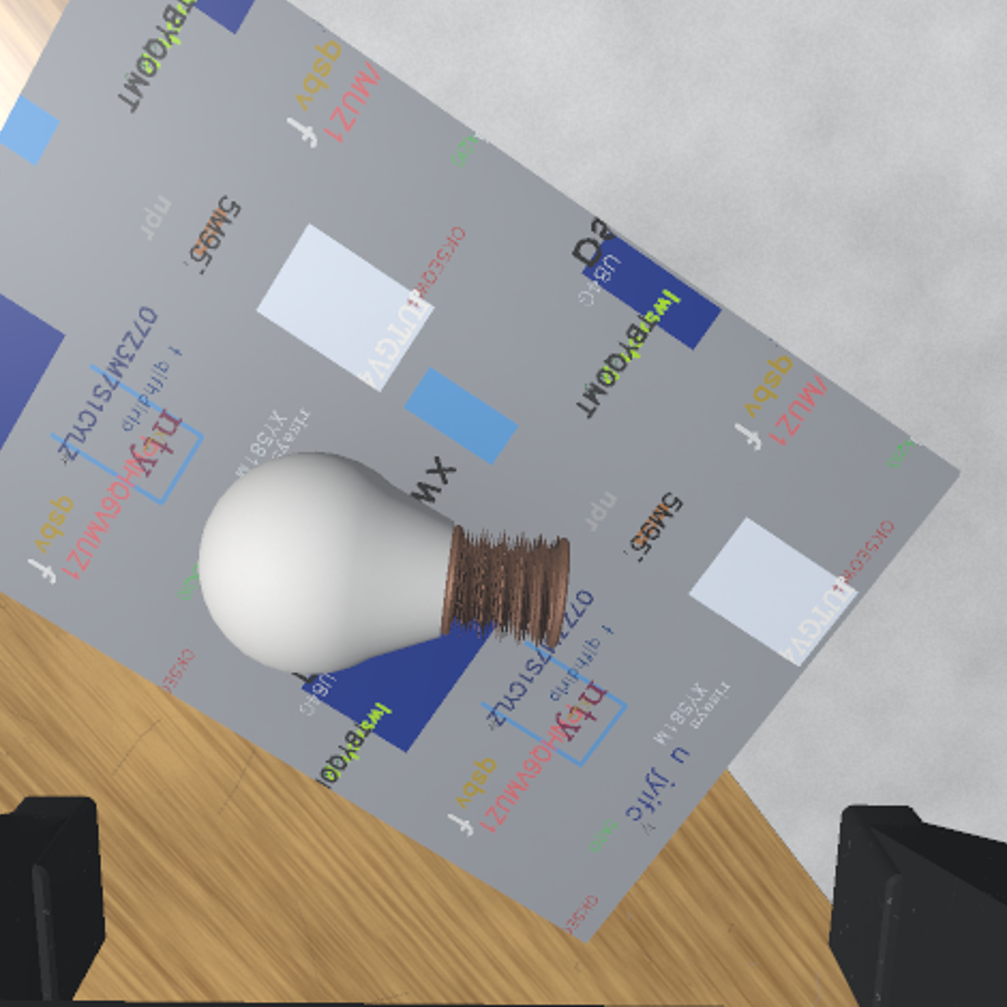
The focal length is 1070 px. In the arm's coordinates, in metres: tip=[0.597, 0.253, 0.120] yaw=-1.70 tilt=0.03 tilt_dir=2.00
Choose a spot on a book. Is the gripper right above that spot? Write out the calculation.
Book: pixel (418, 337)
Where the gripper would land: (487, 582)
Error right in the image ≈ -0.018 m
Error up in the image ≈ 0.050 m
Image right, in the arm's axes = (cos(yaw), sin(yaw)) = (cos(-1.70), sin(-1.70)) = (-0.129, -0.992)
Image up, in the arm's axes = (-sin(yaw), cos(yaw)) = (0.992, -0.129)
Move = error right × image right + error up × image up = -0.018 × (-0.129, -0.992) + 0.050 × (0.992, -0.129) = (0.052, 0.011) m
Goal = tip + move = (0.597, 0.253) + (0.052, 0.011) = (0.649, 0.264) m
Length of the move = √(0.052² + 0.011²) = 0.053 m
Lined up (within 0.02 m)? 0.053 ≥ 0.02, so no
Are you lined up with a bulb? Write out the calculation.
Bulb: pixel (361, 568)
Where the gripper would land: (487, 582)
Error right in the image ≈ -0.025 m
Error up in the image ≈ 0.007 m
Image right, in the arm's axes = (cos(yaw), sin(yaw)) = (cos(-1.70), sin(-1.70)) = (-0.129, -0.992)
Image up, in the arm's axes = (-sin(yaw), cos(yaw)) = (0.992, -0.129)
Move = error right × image right + error up × image up = -0.025 × (-0.129, -0.992) + 0.007 × (0.992, -0.129) = (0.010, 0.024) m
Goal = tip + move = (0.597, 0.253) + (0.010, 0.024) = (0.607, 0.277) m
Length of the move = √(0.010² + 0.024²) = 0.026 m
Lined up (within 0.02 m)? 0.026 ≥ 0.02, so no
